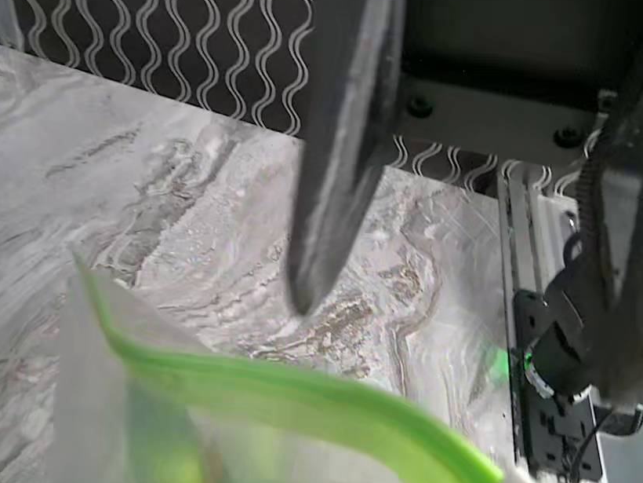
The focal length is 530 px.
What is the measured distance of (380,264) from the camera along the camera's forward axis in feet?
2.00

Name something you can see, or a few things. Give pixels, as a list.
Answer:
- zip strip (313, 398)

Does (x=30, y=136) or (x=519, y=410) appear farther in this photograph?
(x=30, y=136)

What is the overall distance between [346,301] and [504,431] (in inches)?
7.80

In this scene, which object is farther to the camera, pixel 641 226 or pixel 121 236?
pixel 121 236

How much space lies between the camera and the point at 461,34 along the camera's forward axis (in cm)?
12.3

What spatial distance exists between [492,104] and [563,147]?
2.2cm

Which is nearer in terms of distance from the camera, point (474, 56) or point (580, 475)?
point (474, 56)

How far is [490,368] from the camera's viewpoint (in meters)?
0.54

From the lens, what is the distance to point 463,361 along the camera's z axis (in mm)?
537

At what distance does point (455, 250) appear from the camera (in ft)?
2.13

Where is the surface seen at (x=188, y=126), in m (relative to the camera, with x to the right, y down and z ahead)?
(-0.172, -0.142, 0.712)

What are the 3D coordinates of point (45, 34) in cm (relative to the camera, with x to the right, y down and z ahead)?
(-38.2, -27.0, 77.3)

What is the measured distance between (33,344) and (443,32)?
0.46 metres

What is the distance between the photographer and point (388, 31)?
95 millimetres

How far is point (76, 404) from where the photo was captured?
43.8cm

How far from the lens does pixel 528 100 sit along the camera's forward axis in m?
0.12

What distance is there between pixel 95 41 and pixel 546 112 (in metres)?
0.76
